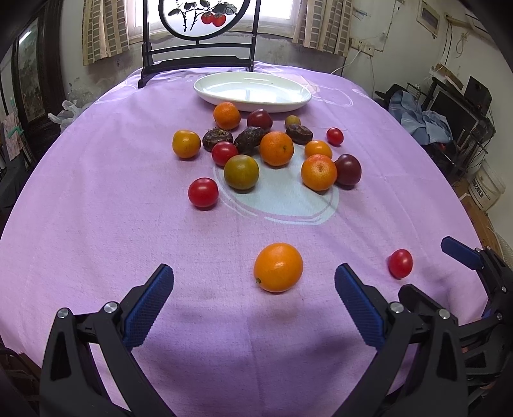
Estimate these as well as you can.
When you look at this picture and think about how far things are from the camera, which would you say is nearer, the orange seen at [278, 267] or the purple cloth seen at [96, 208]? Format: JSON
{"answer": "orange"}
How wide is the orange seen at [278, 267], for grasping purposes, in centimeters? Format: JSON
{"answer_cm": 3.7}
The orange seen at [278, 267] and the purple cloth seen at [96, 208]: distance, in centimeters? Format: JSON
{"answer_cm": 21.1}
